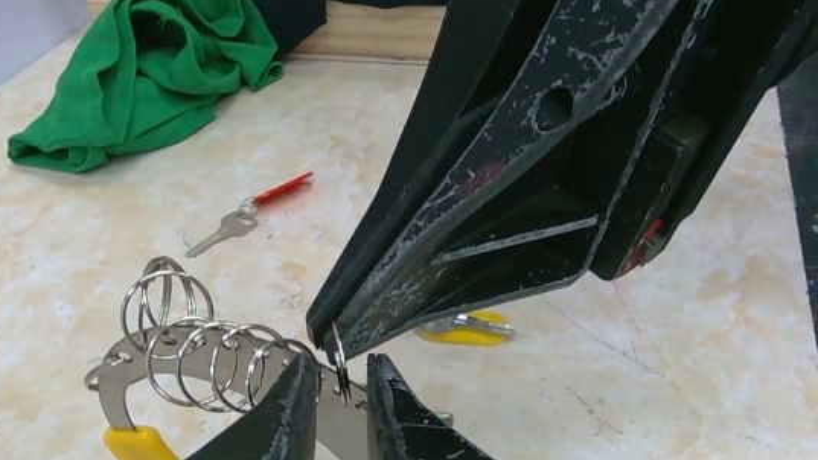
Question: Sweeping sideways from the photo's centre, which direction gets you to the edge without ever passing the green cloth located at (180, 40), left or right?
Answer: Right.

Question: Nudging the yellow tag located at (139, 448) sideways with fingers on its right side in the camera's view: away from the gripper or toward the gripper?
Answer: Away from the gripper.

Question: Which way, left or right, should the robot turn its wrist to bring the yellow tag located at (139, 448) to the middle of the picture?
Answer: Left.

